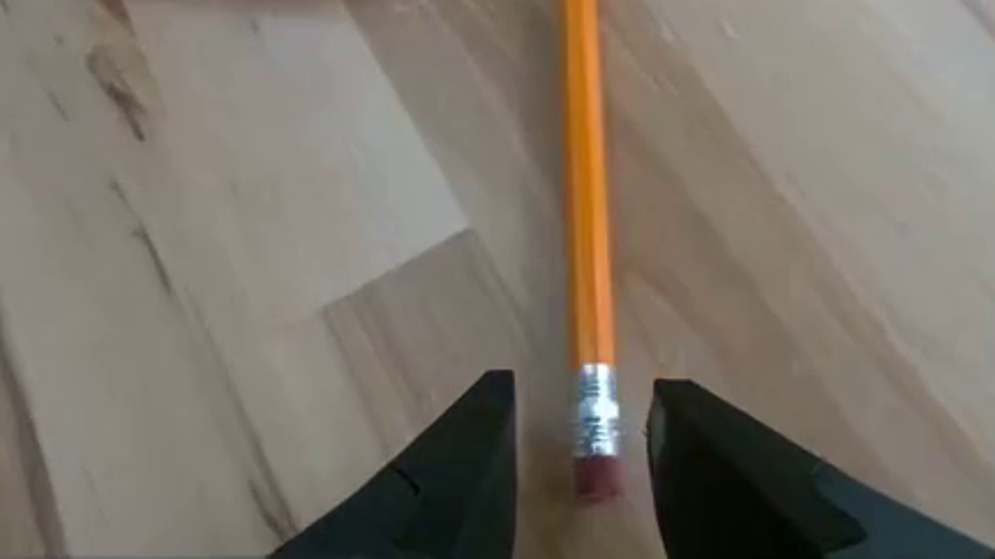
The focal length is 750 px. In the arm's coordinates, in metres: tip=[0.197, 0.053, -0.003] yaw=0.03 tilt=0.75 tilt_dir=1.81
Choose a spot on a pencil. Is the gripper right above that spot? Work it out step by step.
Pencil: pixel (589, 259)
Where the gripper would land: (600, 408)
Gap right in the picture ≈ -0.001 m
Gap up in the picture ≈ 0.026 m
Picture right, in the arm's axes = (cos(yaw), sin(yaw)) = (cos(0.03), sin(0.03)) = (1.000, 0.030)
Picture up, in the arm's axes = (-sin(yaw), cos(yaw)) = (-0.030, 1.000)
Move = gap right × picture right + gap up × picture up = -0.001 × (1.000, 0.030) + 0.026 × (-0.030, 1.000) = (-0.002, 0.026) m
New position = tip + move = (0.197, 0.053) + (-0.002, 0.026) = (0.195, 0.079) m
Distance to move = √((-0.002)² + 0.026²) = 0.026 m
Lined up (within 0.02 m)? 0.026 ≥ 0.02, so no
